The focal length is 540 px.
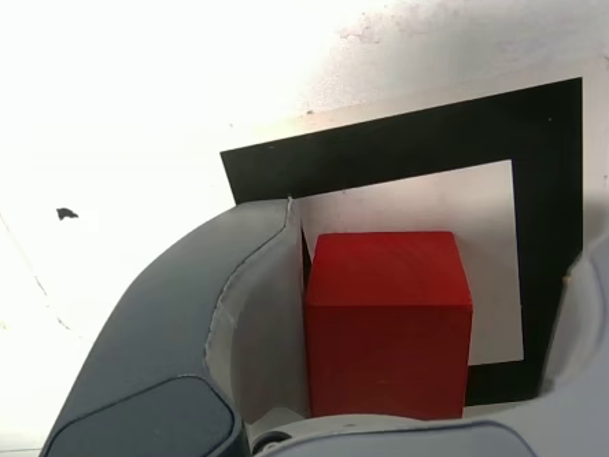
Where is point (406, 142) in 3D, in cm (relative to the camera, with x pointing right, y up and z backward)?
(2.8, 2.4, -15.0)

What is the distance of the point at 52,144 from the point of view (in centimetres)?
16.1

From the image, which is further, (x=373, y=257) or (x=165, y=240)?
(x=165, y=240)

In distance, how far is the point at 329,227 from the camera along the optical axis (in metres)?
0.163

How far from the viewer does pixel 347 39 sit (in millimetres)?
140

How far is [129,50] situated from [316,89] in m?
0.052

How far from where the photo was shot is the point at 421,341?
5.04 inches

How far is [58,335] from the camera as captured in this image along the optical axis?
0.636 ft

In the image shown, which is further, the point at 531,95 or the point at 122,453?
the point at 531,95

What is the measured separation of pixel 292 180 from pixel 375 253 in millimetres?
32

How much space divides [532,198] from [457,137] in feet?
0.094

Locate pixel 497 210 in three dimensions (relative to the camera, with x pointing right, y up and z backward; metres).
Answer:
(0.055, 0.005, -0.156)

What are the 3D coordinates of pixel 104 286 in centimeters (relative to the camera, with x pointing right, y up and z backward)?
(-6.9, -2.0, -18.2)

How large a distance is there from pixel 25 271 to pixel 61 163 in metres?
0.045

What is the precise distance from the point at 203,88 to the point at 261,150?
23 mm

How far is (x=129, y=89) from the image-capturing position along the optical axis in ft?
0.497

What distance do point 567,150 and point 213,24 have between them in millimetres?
100

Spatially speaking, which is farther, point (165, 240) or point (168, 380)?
point (165, 240)

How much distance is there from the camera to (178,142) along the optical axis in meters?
0.157

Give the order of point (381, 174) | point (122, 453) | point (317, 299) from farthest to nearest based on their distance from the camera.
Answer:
point (381, 174), point (317, 299), point (122, 453)

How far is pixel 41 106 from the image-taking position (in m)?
0.156

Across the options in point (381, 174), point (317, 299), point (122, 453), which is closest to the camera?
point (122, 453)

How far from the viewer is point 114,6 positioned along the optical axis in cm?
14.2
